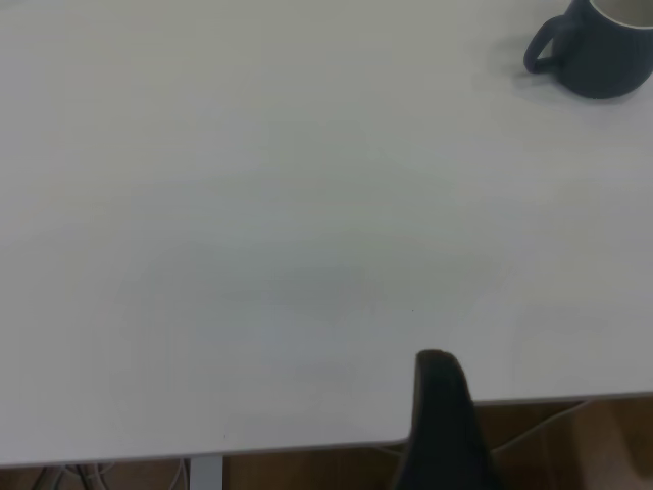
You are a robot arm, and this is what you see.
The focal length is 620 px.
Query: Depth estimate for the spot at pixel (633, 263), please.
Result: about 509 mm
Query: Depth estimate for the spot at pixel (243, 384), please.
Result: about 468 mm
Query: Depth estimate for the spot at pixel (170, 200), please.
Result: about 534 mm
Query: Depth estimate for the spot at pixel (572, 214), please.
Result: about 528 mm
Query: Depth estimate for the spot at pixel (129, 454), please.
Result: about 448 mm
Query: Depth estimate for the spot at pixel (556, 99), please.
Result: about 579 mm
